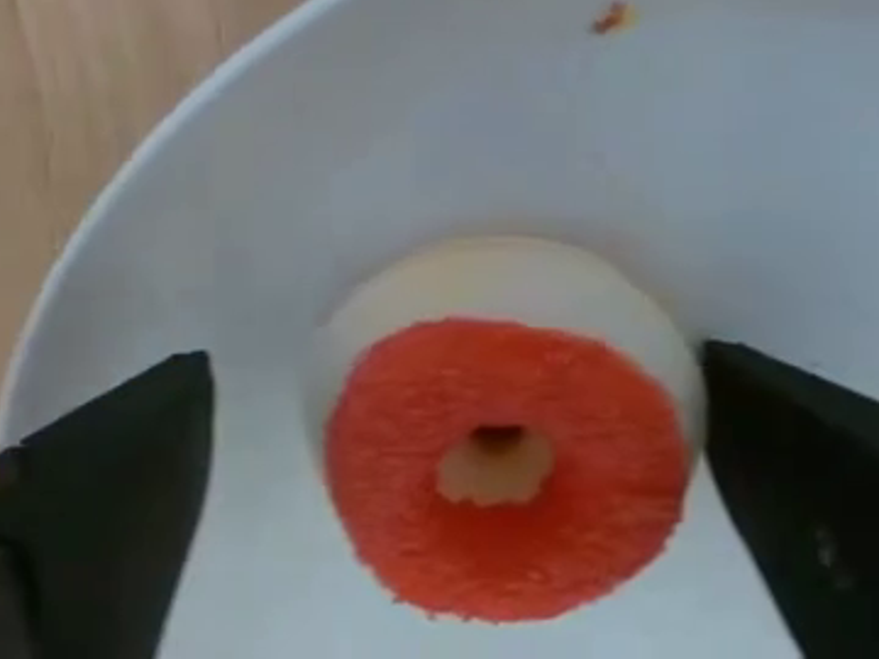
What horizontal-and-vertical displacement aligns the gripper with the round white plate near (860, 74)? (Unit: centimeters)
4.6 to the right and 4.1 up
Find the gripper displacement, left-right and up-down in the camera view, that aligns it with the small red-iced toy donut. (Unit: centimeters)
0.5 to the right and 0.4 down
